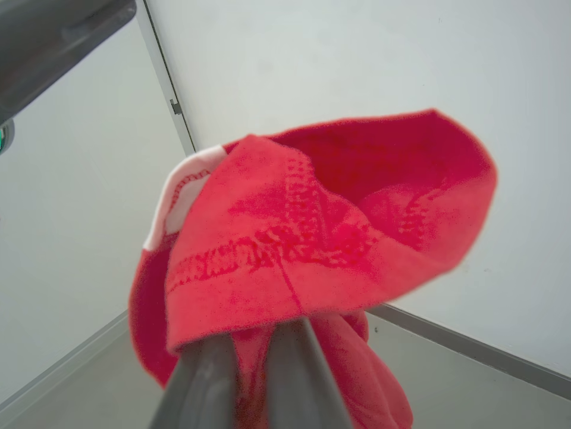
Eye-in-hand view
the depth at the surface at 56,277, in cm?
58.3 cm
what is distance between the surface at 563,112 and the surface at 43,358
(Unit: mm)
977 mm
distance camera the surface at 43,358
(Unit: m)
0.579 m
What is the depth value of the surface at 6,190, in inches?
20.1 in
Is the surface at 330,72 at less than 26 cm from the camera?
no
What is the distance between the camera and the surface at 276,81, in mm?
566 mm
